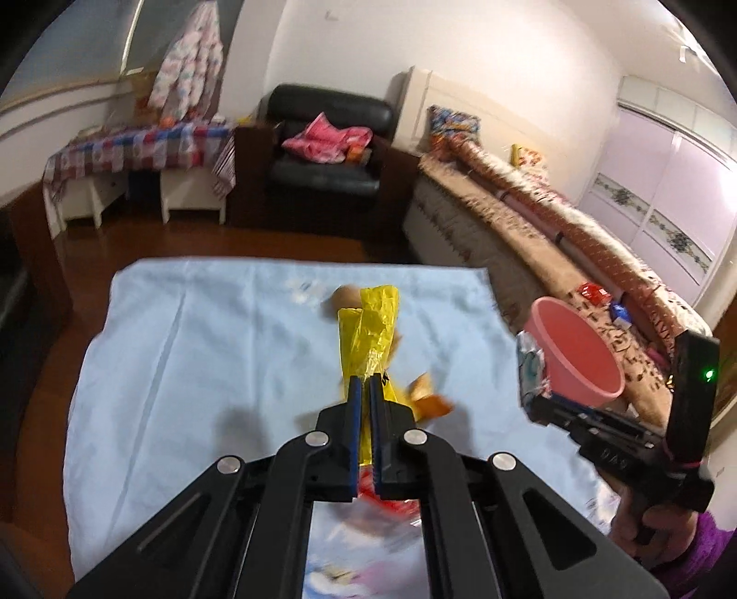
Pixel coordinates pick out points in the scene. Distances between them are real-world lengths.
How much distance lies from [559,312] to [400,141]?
5.564ft

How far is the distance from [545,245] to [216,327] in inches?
36.52

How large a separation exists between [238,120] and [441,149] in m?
1.20

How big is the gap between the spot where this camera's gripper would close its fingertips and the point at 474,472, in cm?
7.0

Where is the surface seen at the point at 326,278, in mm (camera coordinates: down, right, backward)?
(-44, -50, -354)

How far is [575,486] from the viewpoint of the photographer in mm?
209

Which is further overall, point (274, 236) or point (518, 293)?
point (274, 236)

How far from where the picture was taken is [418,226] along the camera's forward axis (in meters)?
1.35

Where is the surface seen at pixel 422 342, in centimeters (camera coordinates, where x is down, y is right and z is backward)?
(3.5, 6.6, -33.1)

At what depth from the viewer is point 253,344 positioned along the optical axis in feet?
0.87

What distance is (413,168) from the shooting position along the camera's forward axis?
4.214ft

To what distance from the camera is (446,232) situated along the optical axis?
1118 mm

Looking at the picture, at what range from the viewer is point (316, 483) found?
0.06 metres

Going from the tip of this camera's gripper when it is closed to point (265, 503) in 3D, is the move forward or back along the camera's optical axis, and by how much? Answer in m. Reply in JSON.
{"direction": "back", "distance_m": 0.081}

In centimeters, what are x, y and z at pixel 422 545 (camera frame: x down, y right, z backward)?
(17.6, 4.2, -15.9)

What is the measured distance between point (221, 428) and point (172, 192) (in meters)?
1.51

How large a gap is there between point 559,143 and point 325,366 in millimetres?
2893

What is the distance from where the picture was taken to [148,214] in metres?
1.26

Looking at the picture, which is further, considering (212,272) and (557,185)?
(557,185)

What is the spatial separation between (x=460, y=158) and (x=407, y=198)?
44.4cm

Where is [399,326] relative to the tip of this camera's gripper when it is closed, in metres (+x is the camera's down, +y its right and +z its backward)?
(-0.019, 0.039, -0.209)

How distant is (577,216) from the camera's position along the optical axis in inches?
29.86

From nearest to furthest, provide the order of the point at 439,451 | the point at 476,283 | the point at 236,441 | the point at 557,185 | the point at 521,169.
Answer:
1. the point at 439,451
2. the point at 236,441
3. the point at 476,283
4. the point at 521,169
5. the point at 557,185

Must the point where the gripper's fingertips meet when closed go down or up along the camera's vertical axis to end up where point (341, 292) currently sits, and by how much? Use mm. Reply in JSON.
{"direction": "up", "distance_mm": 58}

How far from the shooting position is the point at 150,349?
0.707 ft

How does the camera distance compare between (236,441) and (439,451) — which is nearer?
(439,451)

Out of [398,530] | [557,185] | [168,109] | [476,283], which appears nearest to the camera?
[398,530]
